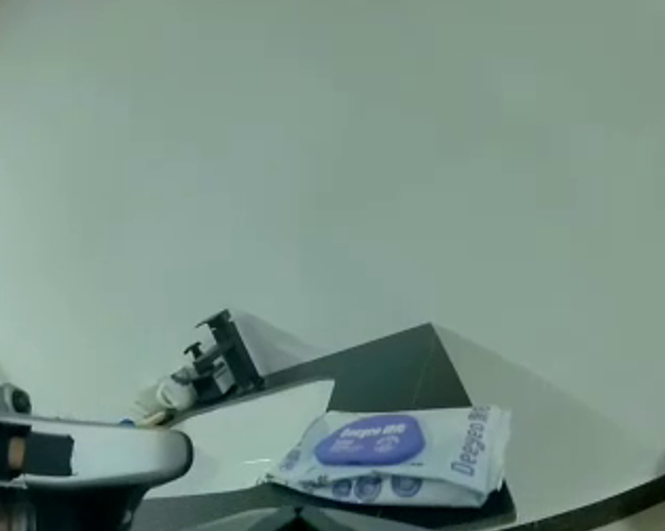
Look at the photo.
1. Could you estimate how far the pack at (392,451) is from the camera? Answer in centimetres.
22.5 cm
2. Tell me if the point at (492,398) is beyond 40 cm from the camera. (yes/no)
yes
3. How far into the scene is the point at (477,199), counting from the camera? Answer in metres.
0.596 m
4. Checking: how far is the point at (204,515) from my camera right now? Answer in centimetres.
25.7 cm
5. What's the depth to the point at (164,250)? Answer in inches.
27.6 in
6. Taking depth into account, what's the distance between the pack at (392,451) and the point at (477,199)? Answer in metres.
0.510 m
